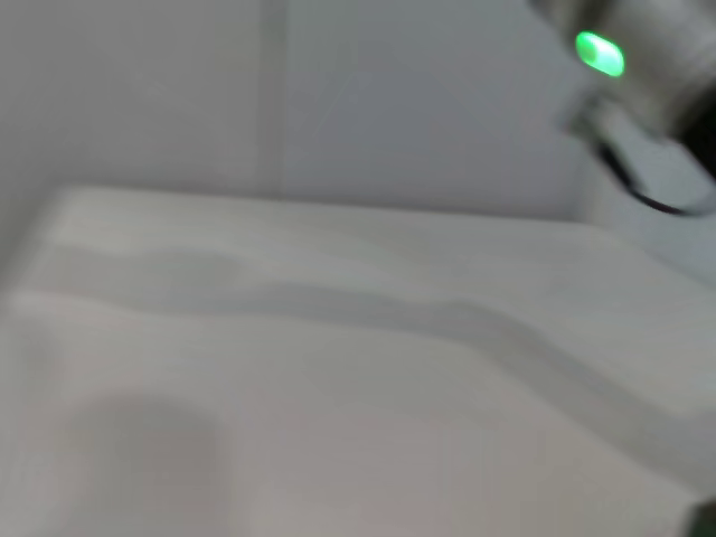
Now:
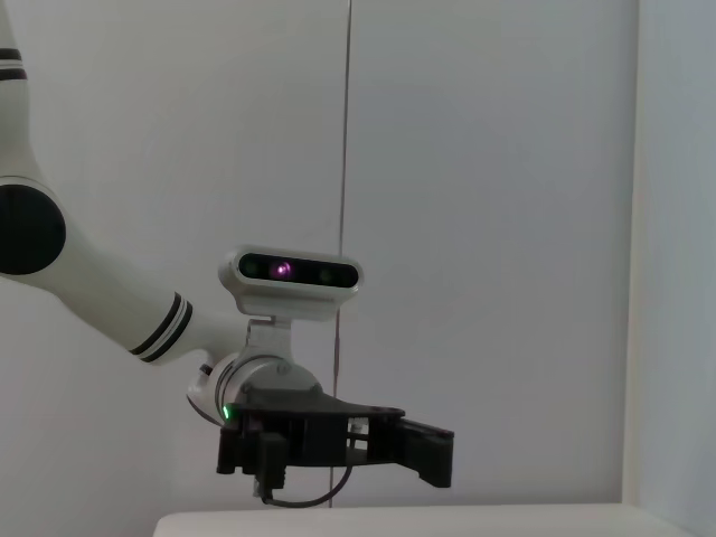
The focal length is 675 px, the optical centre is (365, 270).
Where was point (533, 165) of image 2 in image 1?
out of view
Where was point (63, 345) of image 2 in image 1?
out of view
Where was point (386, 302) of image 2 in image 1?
out of view
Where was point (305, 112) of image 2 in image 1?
out of view
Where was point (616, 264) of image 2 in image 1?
out of view
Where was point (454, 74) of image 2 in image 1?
out of view
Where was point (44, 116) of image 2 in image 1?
out of view
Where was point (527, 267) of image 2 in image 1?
out of view
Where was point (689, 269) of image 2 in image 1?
out of view
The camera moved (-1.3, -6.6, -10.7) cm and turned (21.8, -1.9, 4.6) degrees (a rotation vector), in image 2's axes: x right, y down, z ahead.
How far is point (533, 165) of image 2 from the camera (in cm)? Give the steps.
Match in image 1: out of view, so can't triangulate
Estimated depth ≈ 85.7 cm
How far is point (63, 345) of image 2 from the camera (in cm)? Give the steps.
Match in image 1: out of view, so can't triangulate
Estimated depth ≈ 75.3 cm
